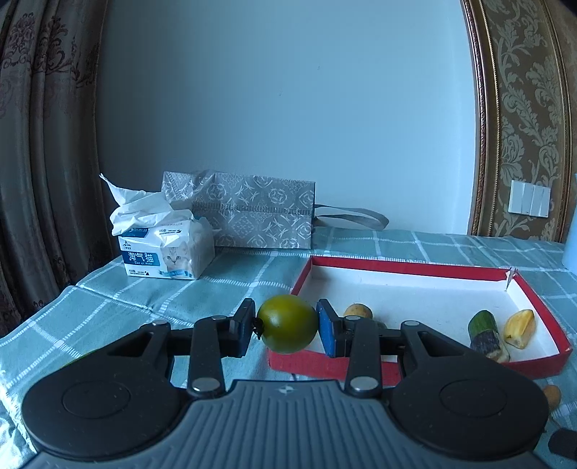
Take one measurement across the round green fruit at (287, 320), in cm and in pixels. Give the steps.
True size ≈ 3.1 cm
Opposite edges: (284, 294), (293, 353)
Size in the image = sqrt((293 - 284)^2 + (353 - 294)^2) = 60 px
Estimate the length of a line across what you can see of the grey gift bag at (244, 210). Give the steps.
True size ≈ 12.5 cm
Opposite edges: (240, 247), (248, 175)
Size in the image = sqrt((248 - 240)^2 + (247 - 175)^2) = 72 px
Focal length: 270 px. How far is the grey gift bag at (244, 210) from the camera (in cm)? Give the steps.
Depth = focal length * true size / size in the image = 270 * 12.5 / 72 = 46.9 cm
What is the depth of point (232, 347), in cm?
9.5
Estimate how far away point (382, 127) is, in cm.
64.4
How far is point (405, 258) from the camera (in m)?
0.438
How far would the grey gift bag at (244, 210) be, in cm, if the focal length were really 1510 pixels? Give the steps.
Depth = focal length * true size / size in the image = 1510 * 12.5 / 72 = 262.2 cm
